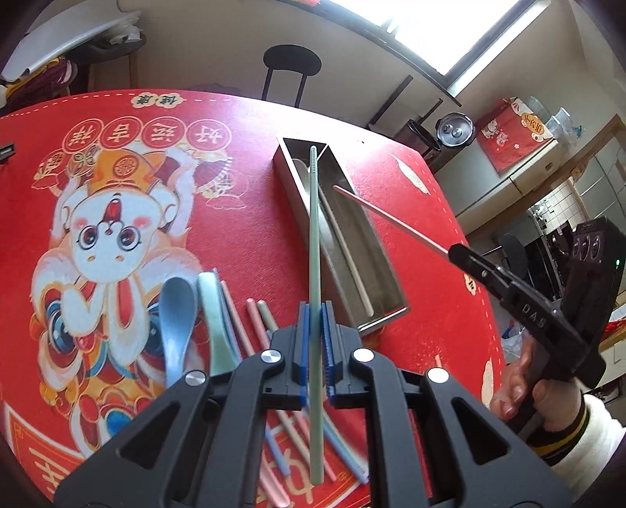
Please report how much more distance separates the camera from the spot at x=219, y=193 than from the pale green chopstick at x=315, y=250.
=> 5.3 in.
Please report how much more distance separates the camera from the spot at x=286, y=192 than from the spot at x=206, y=315.
=> 5.2 in.
Please report how much more distance separates the camera from the spot at x=315, y=77 than from the spot at x=461, y=278.
=> 21.9 in.
Please report how much more distance separates the camera from the spot at x=484, y=90 than from the spot at x=179, y=140.
=> 33.0 in.
